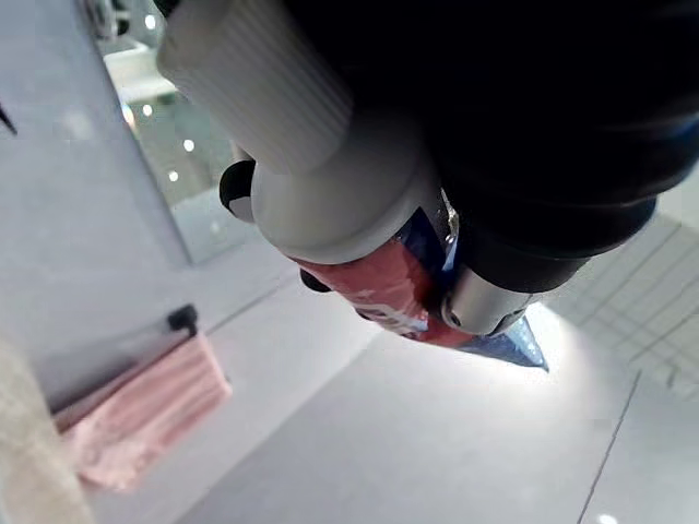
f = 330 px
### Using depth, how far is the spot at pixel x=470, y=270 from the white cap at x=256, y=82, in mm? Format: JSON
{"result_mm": 63}

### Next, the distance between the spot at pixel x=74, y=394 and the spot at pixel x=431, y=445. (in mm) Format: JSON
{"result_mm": 961}

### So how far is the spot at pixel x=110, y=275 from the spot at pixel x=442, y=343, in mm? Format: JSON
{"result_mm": 611}

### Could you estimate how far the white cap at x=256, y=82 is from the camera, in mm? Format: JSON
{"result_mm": 55}

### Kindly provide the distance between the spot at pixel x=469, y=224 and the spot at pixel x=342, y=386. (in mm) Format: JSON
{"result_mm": 1293}

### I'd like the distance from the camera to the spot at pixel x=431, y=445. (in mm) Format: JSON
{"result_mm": 1090}

